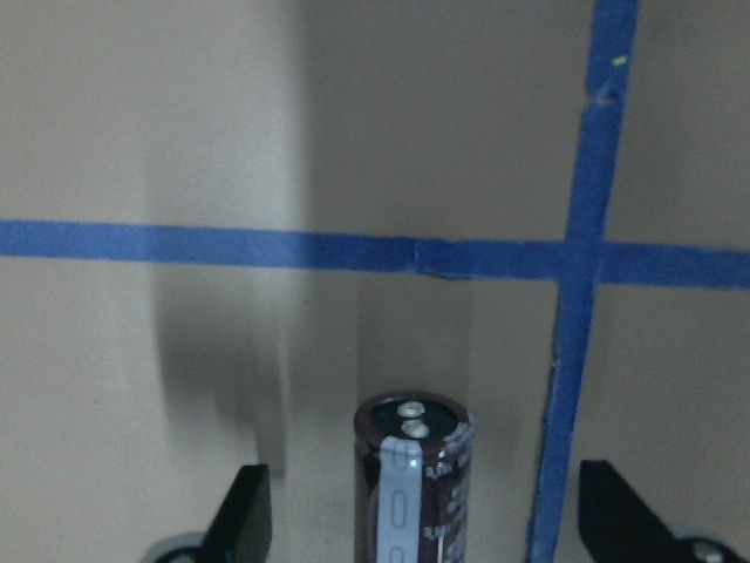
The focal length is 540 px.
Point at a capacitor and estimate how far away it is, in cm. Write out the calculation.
Pixel: (413, 442)
Endpoints: (355, 476), (468, 476)
Apparent size = 468 - 355 = 113 px
Real size ≈ 2.7 cm
Depth = focal length × real size / apparent size = 540 × 2.7 / 113 = 12.9 cm
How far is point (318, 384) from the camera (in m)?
0.151
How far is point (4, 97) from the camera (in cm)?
13.2
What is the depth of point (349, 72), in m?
0.129
